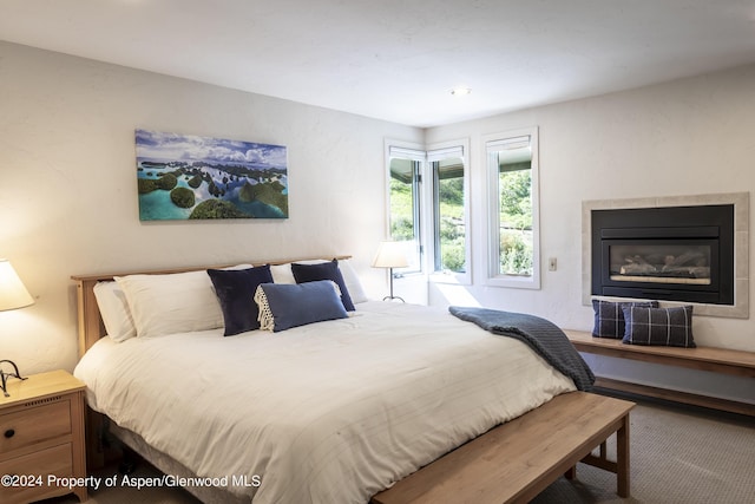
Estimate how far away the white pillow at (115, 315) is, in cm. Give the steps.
Edge pixels: (104, 281), (123, 341)
Actual span ≈ 37.3 cm
Span in the image = √((123 − 104)² + (341 − 281)²) = 63 px
Focal length ≈ 510 px
Depth = focal length × actual span ÷ span in the image = 510 × 37.3 ÷ 63 = 302.0 cm
